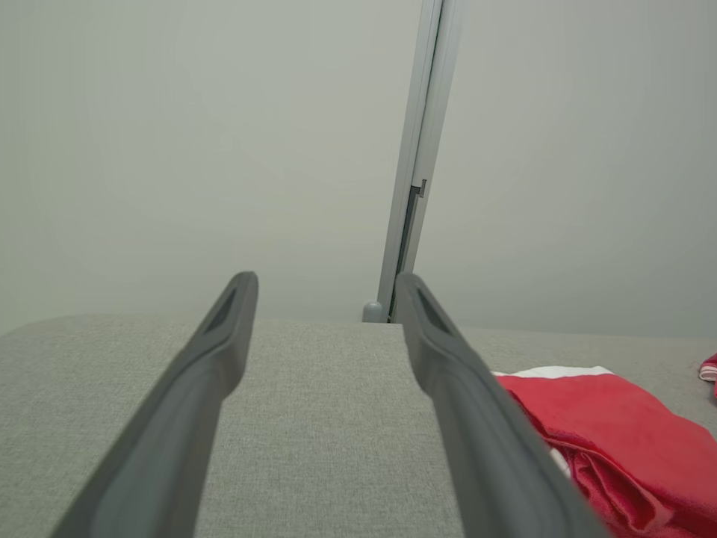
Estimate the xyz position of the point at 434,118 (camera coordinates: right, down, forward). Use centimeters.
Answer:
(13.4, -26.7, 65.2)

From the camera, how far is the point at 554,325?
0.84m

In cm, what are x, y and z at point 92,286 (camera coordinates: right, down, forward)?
(-55.5, 3.7, 72.6)

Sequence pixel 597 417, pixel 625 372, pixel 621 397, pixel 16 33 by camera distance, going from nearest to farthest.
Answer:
1. pixel 597 417
2. pixel 621 397
3. pixel 625 372
4. pixel 16 33

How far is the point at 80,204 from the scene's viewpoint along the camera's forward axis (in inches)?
25.92

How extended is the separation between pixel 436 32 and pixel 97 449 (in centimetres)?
70.6

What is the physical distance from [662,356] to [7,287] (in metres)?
1.15

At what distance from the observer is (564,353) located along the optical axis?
446mm

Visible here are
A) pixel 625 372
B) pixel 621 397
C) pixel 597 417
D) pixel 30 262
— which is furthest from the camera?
pixel 30 262

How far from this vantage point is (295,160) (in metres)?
0.66

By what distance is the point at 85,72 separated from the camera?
572 millimetres

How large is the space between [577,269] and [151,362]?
802mm

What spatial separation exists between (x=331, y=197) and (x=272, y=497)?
53.8 centimetres

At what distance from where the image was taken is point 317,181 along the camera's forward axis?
67.8cm

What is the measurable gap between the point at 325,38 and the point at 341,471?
617mm

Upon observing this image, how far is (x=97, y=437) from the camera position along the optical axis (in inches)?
10.26

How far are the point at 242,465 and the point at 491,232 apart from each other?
0.64 metres

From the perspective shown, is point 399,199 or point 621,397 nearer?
point 621,397

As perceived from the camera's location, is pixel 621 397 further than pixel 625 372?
No

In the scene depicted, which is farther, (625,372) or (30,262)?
(30,262)

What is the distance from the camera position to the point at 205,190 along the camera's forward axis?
66.8 cm

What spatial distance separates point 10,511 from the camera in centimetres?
20.5

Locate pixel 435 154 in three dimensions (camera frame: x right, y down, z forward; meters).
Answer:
(0.139, -0.210, 0.677)
